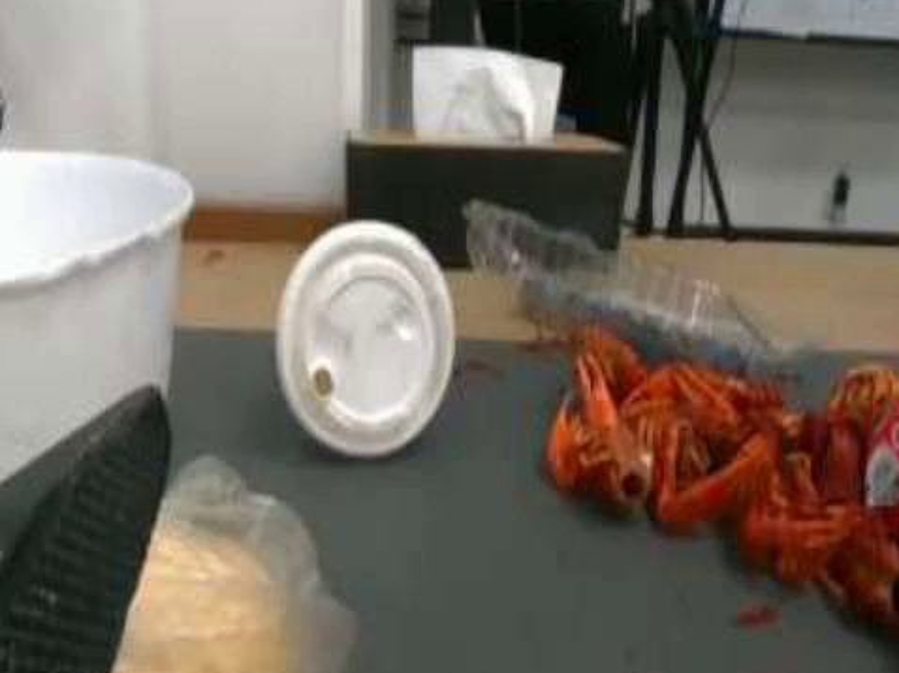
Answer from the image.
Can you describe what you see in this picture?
A white lid with a small hole faces me on a dark grey surface, with a pile of red crayfish shells to the right, a white tub to the left, and a tissue box behind.
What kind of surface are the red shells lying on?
A dark grey mat or tabletop
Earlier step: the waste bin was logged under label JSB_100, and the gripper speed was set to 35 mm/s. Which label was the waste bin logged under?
The waste bin was logged under label JSB_100.
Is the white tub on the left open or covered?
The white tub is open at the top.
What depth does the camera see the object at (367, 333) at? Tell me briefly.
Its depth is about 454 mm.
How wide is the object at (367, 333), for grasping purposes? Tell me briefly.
Just about 90 mm.
